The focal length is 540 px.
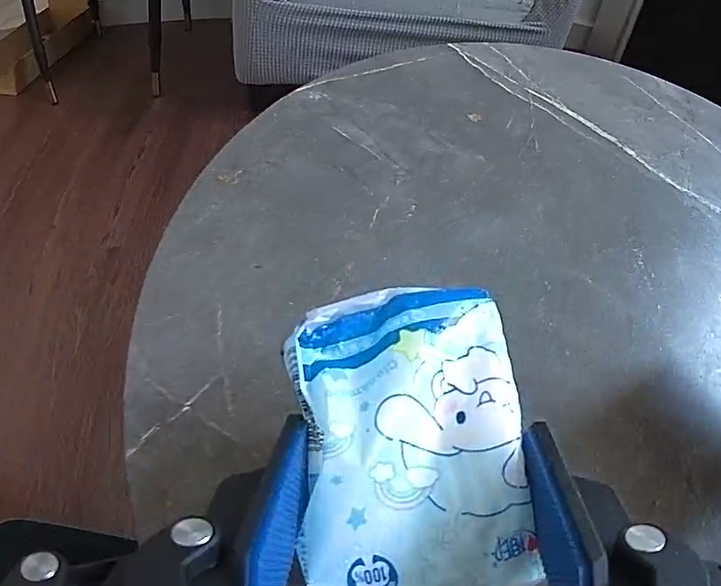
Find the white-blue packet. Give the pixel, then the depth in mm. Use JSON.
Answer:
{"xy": [415, 452], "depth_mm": 106}

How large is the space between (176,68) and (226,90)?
0.658 ft

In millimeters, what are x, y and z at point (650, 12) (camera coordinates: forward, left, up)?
(1179, -780, 785)

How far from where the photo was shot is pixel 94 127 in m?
1.086

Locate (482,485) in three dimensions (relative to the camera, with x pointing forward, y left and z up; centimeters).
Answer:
(10.3, -2.5, -4.0)

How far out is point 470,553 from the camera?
9.7 centimetres

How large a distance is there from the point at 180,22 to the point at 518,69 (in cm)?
147.0

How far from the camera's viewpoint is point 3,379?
27.33 inches

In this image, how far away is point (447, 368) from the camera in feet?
0.384

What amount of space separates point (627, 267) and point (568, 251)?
2.8 centimetres

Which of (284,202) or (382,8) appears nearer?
(284,202)

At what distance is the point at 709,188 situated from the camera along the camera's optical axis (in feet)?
0.847

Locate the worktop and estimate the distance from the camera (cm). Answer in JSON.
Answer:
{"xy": [596, 205], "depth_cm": 23.4}

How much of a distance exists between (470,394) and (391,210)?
0.388 ft

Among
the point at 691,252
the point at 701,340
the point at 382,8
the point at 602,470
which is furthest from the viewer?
the point at 382,8

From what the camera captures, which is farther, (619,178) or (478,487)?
(619,178)

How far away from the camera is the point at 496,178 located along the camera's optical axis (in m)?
0.238

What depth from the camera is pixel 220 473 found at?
145 millimetres

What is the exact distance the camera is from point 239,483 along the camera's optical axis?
0.312 feet
